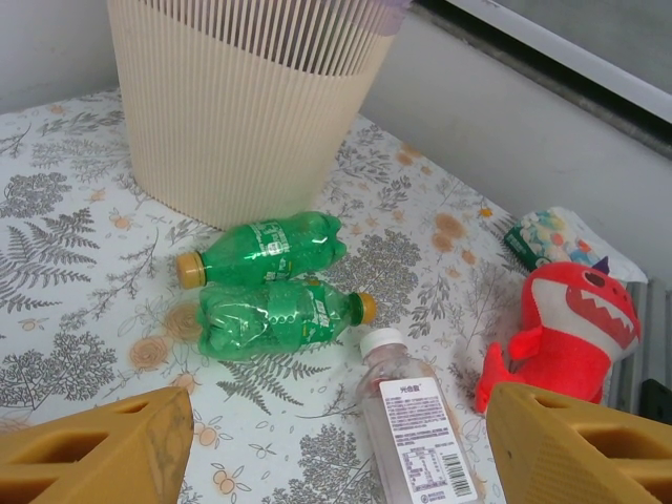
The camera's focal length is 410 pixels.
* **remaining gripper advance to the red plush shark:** 26.6 centimetres
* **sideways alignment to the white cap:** Right: 3.5 centimetres
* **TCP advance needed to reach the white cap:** 22.4 centimetres
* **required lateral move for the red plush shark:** Right
